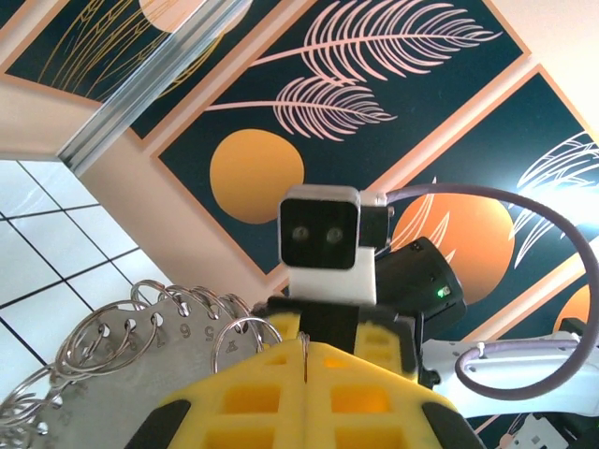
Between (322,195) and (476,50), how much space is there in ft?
2.004

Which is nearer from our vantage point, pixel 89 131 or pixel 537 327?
pixel 89 131

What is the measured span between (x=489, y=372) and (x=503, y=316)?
469mm

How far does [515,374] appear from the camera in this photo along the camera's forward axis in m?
0.314

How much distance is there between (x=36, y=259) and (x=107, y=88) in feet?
1.087

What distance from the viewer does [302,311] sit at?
0.201 m

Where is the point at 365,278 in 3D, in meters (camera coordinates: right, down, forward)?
(0.037, 0.028, 0.201)

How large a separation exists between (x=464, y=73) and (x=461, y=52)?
1.38 inches

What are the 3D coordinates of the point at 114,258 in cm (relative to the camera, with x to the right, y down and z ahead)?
(-27.9, 4.9, 56.2)

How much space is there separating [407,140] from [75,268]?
56.7 centimetres

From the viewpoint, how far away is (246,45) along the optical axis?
2.171 ft

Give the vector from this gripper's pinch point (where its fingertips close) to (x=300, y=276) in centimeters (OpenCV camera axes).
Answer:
(0.0, -0.7, 11.1)

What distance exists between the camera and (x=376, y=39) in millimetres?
647

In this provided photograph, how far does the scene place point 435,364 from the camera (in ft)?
1.026

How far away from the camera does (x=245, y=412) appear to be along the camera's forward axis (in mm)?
74

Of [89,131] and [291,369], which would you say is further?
[89,131]

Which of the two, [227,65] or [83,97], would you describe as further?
[227,65]

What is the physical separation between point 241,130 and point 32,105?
0.319 metres

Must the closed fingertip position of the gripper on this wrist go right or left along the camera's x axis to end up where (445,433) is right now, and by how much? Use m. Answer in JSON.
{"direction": "right", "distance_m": 0.021}

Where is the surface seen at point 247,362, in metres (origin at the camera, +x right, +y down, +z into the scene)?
(-0.011, 0.029, 0.079)

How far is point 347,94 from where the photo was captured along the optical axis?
666mm

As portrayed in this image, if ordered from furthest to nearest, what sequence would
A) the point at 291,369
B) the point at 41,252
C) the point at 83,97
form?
the point at 83,97, the point at 41,252, the point at 291,369

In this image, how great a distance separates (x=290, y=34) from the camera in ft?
2.146

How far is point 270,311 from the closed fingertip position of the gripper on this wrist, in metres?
0.105

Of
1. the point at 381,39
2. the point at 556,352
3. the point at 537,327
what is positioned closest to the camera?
the point at 556,352

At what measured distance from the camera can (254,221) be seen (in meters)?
0.714

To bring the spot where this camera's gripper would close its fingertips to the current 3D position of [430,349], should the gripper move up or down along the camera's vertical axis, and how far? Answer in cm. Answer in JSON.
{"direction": "down", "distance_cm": 7.5}
